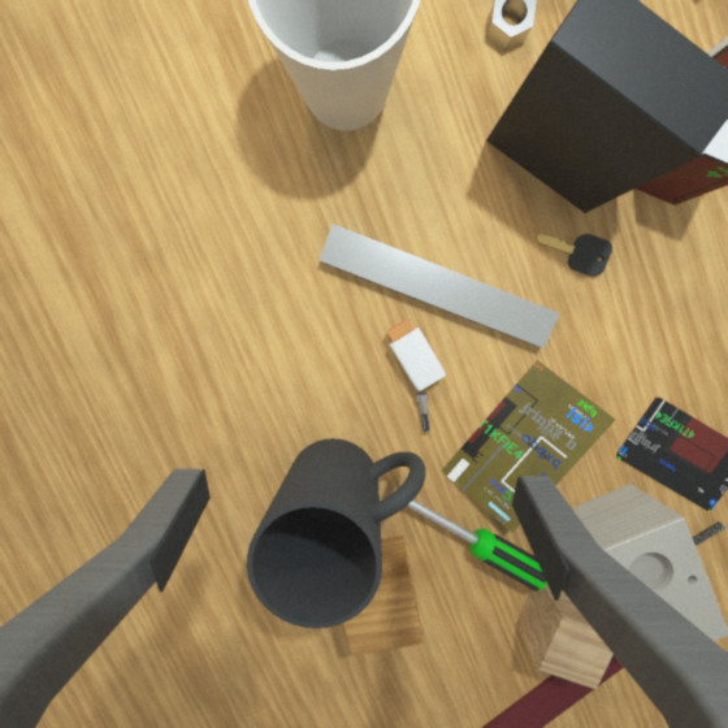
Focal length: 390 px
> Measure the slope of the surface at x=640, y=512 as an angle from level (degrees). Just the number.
90
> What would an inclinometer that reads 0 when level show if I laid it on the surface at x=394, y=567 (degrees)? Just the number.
90
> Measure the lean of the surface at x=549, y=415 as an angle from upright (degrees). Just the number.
77
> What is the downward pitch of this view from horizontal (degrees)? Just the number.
83
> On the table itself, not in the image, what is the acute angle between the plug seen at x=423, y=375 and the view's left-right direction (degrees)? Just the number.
59
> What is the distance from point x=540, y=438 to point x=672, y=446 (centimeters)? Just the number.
10.2
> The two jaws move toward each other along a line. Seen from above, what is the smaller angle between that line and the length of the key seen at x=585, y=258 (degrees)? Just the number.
17
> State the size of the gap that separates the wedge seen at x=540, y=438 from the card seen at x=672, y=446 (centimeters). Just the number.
2.5
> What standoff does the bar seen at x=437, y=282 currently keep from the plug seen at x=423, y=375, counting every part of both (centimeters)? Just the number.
1.6
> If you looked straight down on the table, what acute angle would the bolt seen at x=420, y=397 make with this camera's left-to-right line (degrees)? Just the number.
82
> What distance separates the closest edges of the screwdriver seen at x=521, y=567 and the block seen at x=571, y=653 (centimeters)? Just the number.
0.4
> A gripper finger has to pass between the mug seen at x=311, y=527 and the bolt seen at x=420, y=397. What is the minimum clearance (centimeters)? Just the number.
2.7
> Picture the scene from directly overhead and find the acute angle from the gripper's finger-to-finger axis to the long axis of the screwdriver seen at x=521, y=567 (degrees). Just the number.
29
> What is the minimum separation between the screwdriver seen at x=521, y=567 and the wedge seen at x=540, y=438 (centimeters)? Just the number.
0.8
